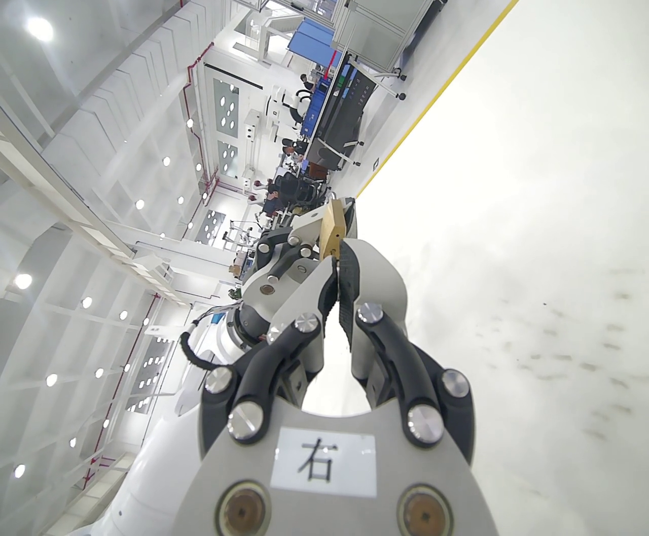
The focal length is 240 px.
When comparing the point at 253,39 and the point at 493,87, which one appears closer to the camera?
the point at 493,87

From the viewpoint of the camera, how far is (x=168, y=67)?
13.189 feet

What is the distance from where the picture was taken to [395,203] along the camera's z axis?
39.1 cm

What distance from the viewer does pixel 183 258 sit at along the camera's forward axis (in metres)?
5.100

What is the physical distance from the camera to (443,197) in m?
0.279

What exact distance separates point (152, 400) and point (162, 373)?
2.038 feet

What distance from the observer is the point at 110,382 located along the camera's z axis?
4891 mm

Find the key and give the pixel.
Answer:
(335, 259)

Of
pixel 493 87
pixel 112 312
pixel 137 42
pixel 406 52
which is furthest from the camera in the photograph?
pixel 112 312

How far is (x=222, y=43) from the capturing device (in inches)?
210.33

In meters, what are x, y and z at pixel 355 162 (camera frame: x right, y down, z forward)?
(0.472, -1.299, 3.544)

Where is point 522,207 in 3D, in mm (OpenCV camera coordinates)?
(156, -34, 183)

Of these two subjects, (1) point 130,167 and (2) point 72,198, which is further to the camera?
(1) point 130,167

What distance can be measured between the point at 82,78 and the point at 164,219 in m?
3.223

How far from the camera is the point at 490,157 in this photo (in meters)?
0.226

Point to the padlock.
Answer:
[332, 226]

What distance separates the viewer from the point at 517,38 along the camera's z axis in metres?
0.223

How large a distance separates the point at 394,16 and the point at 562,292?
10.881ft

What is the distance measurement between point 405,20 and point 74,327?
20.619 ft
